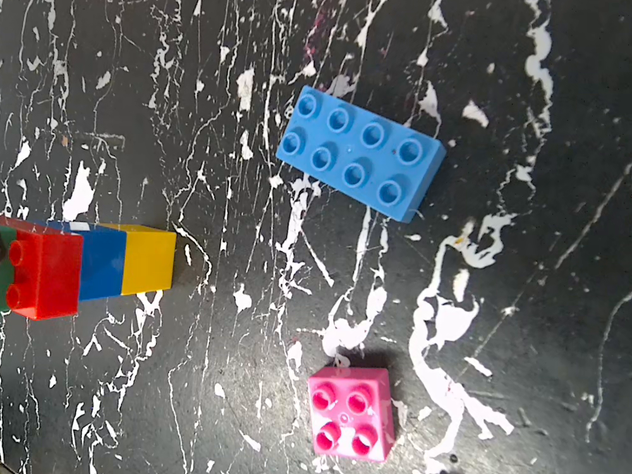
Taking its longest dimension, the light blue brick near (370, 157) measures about 65 millimetres.
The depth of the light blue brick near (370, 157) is 172 millimetres.
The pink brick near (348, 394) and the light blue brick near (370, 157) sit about 91 millimetres from each other.
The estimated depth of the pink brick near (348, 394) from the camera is 176 millimetres.
